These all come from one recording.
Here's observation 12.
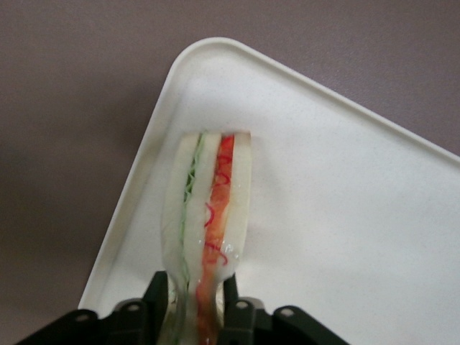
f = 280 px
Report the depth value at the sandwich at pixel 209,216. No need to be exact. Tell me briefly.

Estimated at 15 centimetres.

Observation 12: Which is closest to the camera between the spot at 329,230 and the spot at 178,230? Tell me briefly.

Closer: the spot at 178,230

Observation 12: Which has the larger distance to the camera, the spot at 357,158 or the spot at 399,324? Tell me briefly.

The spot at 399,324 is the more distant one.

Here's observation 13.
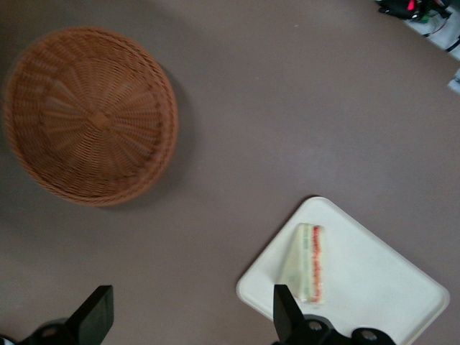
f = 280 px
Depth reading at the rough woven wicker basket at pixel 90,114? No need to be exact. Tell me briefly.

49 centimetres.

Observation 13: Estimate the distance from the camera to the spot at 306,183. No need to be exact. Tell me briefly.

About 53 centimetres.

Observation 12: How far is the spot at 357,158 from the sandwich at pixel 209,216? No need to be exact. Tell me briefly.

Approximately 12 centimetres.

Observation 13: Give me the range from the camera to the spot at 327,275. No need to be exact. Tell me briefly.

Approximately 56 centimetres.

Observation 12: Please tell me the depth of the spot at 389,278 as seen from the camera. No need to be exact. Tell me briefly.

Approximately 22 centimetres.

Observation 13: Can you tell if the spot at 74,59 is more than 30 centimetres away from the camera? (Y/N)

Y

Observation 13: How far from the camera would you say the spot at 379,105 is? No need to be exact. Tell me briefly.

Approximately 51 centimetres.

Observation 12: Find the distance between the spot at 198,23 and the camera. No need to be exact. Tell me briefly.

Around 18 centimetres.

